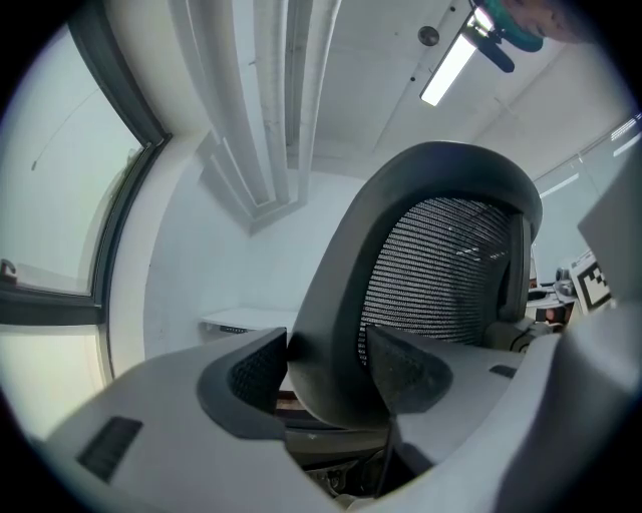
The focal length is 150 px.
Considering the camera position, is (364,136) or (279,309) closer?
(279,309)

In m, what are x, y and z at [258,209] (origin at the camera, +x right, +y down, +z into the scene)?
(-0.694, -0.484, 1.526)

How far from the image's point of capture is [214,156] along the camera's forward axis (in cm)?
65.2

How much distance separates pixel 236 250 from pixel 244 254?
18.3 cm

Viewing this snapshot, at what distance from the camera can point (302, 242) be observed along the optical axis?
1.51 metres

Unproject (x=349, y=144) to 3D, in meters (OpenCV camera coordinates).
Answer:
(0.425, -1.744, 2.072)

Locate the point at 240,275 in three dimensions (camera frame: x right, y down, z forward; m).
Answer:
(-0.762, 0.190, 1.295)

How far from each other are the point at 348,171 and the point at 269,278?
172.6 centimetres

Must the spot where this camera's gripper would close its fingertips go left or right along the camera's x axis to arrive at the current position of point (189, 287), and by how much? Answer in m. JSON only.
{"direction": "left", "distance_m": 0.679}

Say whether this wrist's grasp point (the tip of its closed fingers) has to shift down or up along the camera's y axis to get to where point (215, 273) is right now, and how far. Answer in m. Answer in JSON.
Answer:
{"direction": "down", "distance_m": 0.068}

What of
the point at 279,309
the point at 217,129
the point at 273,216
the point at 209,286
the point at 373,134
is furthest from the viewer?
the point at 373,134

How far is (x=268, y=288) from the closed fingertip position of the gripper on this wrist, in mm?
1386

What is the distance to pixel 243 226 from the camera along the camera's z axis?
50.52 inches

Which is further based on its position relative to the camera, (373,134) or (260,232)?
(373,134)

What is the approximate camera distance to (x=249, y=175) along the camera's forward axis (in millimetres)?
1165

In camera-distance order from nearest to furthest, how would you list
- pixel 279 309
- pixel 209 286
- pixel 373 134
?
pixel 209 286, pixel 279 309, pixel 373 134

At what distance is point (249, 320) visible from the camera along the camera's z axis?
2.788 feet

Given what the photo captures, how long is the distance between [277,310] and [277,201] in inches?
44.40

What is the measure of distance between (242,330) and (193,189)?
0.73 metres

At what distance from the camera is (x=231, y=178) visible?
3.047 feet

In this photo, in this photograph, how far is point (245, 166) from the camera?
105.6 cm

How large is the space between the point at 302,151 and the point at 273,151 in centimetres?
20.9

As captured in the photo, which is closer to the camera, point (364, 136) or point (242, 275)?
point (242, 275)

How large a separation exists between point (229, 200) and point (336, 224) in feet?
3.41

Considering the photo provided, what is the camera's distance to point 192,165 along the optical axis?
19.02 inches

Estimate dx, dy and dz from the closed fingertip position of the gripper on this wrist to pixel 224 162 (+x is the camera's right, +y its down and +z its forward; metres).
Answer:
(-0.639, -0.644, 0.673)

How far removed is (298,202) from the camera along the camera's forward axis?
1.60 metres
